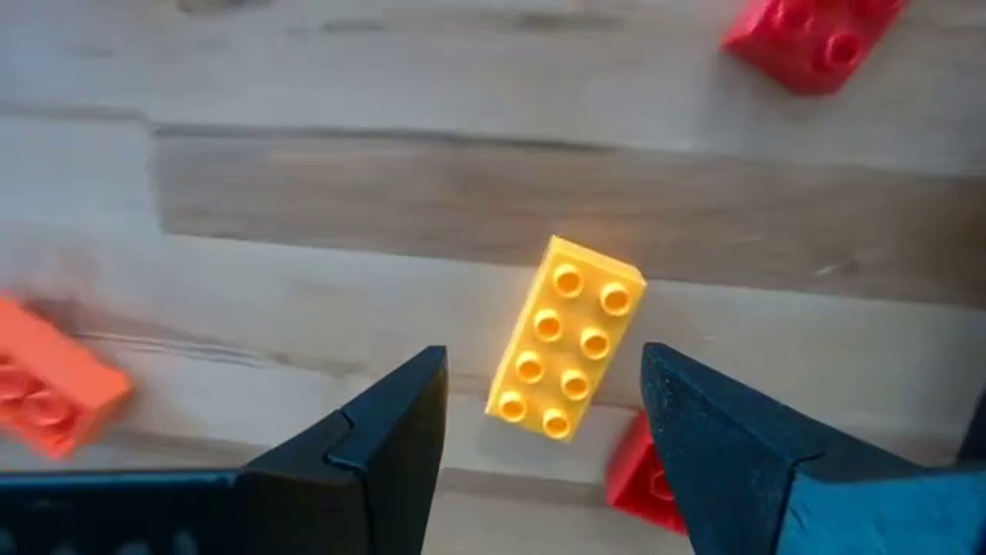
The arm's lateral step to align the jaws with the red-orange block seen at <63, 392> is 17.1 cm to the left.
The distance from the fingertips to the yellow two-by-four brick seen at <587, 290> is 5.2 cm.
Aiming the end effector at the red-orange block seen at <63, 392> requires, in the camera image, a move down.
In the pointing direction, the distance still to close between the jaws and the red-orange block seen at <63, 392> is 5.8 cm.
